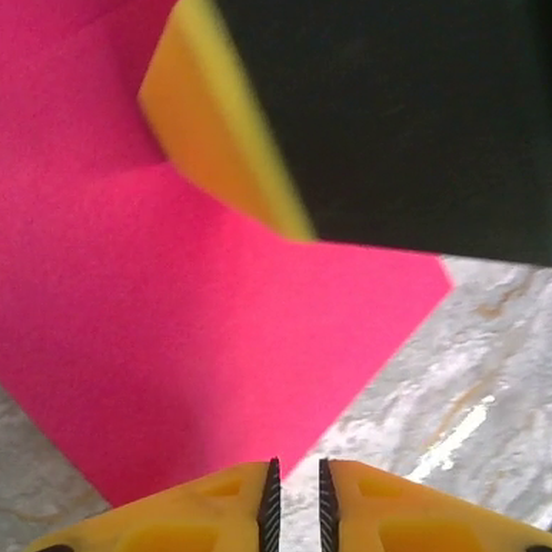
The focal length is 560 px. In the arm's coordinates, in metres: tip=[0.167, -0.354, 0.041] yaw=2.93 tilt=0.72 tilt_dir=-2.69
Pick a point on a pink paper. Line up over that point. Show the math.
Pink paper: pixel (178, 343)
Spot straight below the gripper: (225, 447)
Error right in the image ≈ -0.010 m
Error up in the image ≈ 0.022 m
Image right, in the arm's axes = (cos(yaw), sin(yaw)) = (cos(2.93), sin(2.93)) = (-0.978, 0.210)
Image up, in the arm's axes = (-sin(yaw), cos(yaw)) = (-0.210, -0.978)
Move = error right · image right + error up · image up = -0.010 · (-0.978, 0.210) + 0.022 · (-0.210, -0.978) = (0.005, -0.024) m
New position = tip + move = (0.167, -0.354) + (0.005, -0.024) = (0.172, -0.378) m
Distance to move = √(0.005² + (-0.024)²) = 0.025 m
Lined up before the move (within 0.02 m)? 0.025 ≥ 0.02, so no
